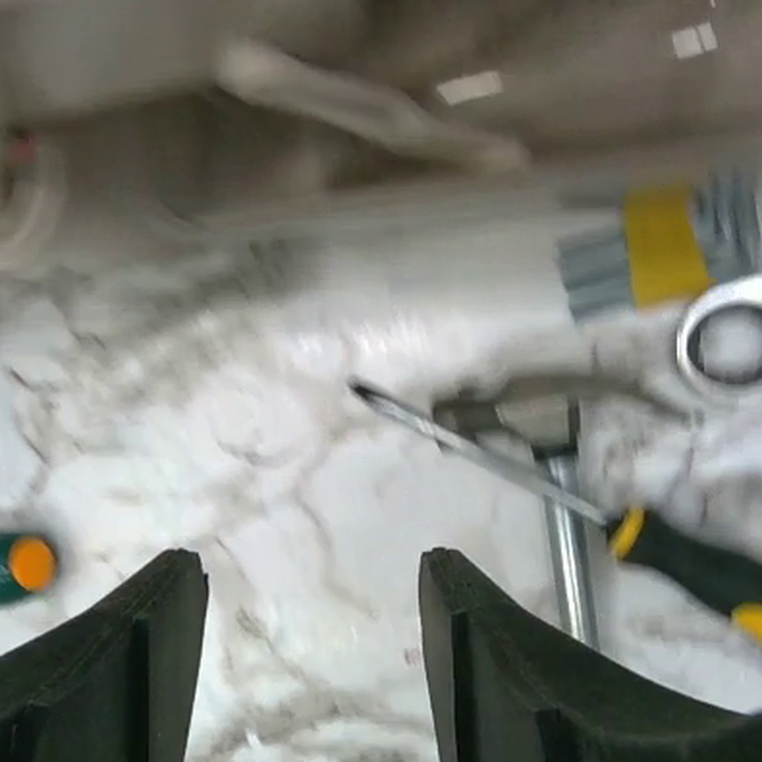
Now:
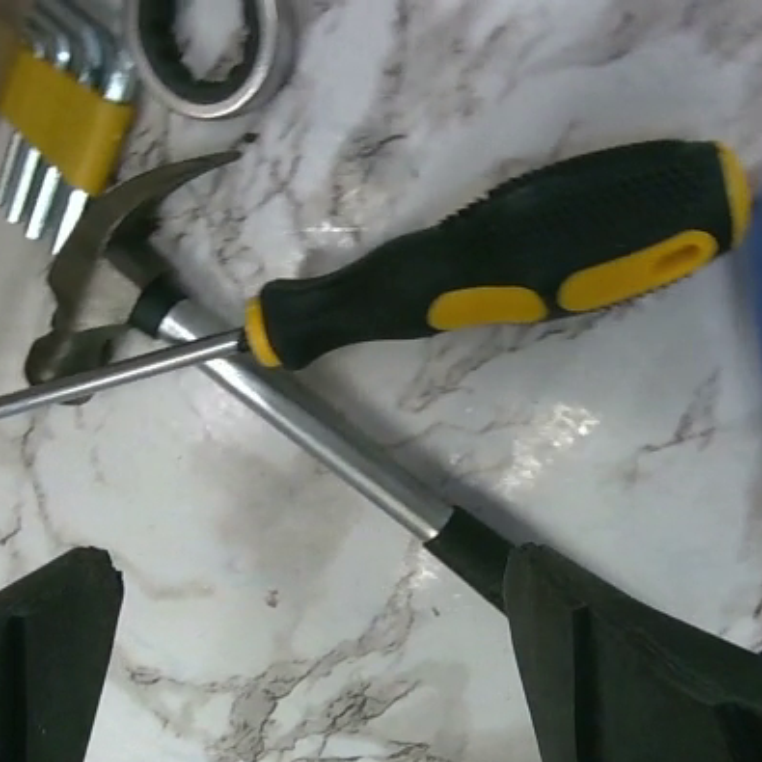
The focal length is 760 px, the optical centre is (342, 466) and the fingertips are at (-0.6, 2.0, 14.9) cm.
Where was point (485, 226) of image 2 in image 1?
out of view
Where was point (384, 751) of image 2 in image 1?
out of view
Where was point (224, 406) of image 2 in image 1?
[517, 524]
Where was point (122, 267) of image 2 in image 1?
[570, 407]
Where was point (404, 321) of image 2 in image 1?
[719, 599]
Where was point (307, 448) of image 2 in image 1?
[561, 591]
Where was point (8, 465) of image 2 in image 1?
[318, 423]
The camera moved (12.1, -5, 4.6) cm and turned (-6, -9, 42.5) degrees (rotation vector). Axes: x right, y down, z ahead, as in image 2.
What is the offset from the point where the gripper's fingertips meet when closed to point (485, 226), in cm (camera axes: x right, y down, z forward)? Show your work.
Same point in image 1: out of view, so can't triangulate
Depth ≈ 14.6 cm
Right of the camera = (x − centre x) × depth ÷ focal length = (485 − 342) × 14.6 ÷ 760 = 2.7 cm
Down from the camera = (y − centre y) × depth ÷ focal length = (226 − 466) × 14.6 ÷ 760 = -4.6 cm
Offset = (right, down, depth) − fingertips = (2.7, -4.6, 14.6) − (-0.6, 2.0, 14.9) = (3.3, -6.6, -0.3) cm
Between the fingers? no
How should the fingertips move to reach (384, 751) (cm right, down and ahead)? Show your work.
Same point in image 1: out of view, so can't triangulate
Depth ≈ 25.5 cm
Right of the camera = (x − centre x) × depth ÷ focal length = (384 − 342) × 25.5 ÷ 760 = 1.4 cm
Down from the camera = (y − centre y) × depth ÷ focal length = (751 − 466) × 25.5 ÷ 760 = 9.6 cm
Offset = (right, down, depth) − fingertips = (1.4, 9.6, 25.5) − (-0.6, 2.0, 14.9) = (2.0, 7.6, 10.6) cm
Between the fingers? no
